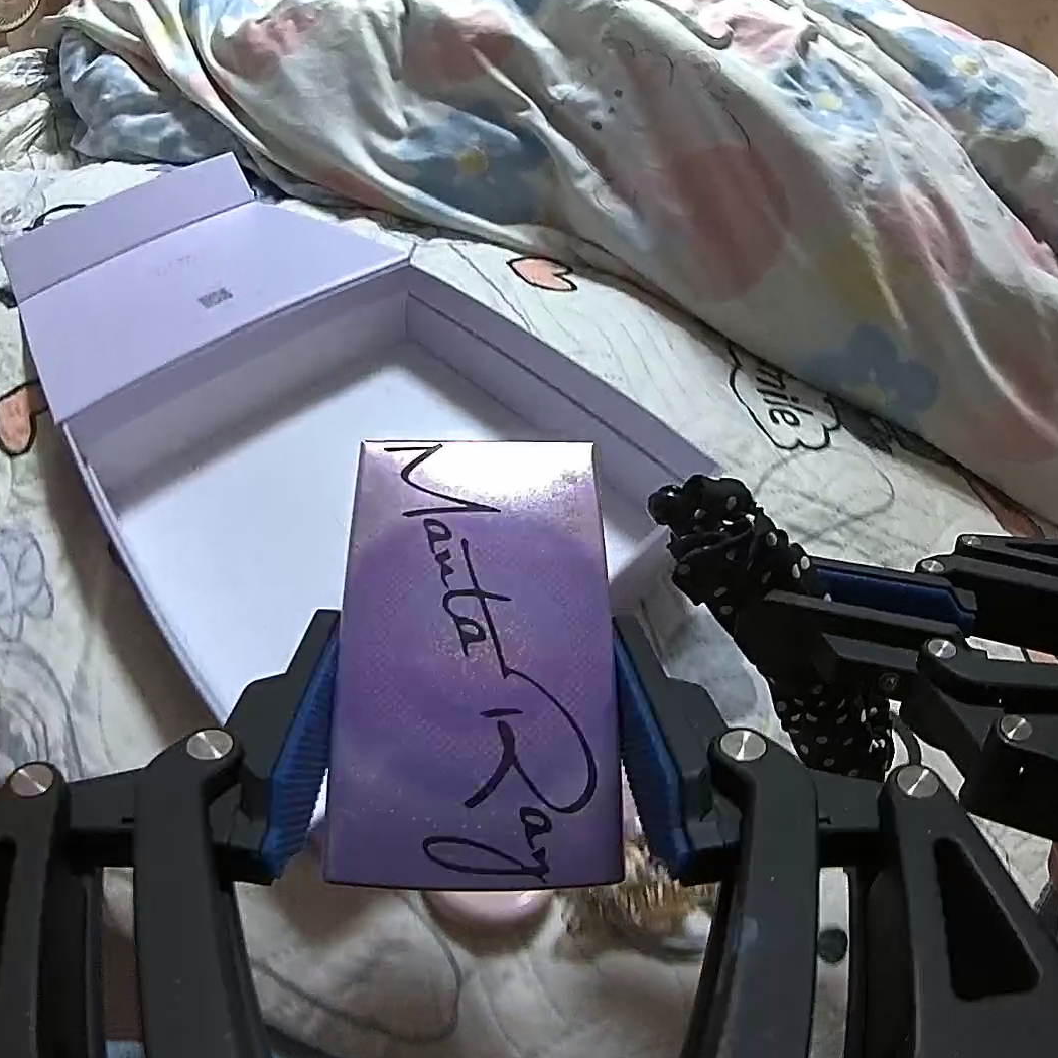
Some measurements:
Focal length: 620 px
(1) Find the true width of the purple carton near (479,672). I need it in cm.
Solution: 4.8 cm.
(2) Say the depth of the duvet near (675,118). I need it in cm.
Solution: 40.5 cm.
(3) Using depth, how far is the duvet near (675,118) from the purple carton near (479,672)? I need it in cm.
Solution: 45.8 cm.
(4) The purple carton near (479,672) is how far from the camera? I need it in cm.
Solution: 10.2 cm.
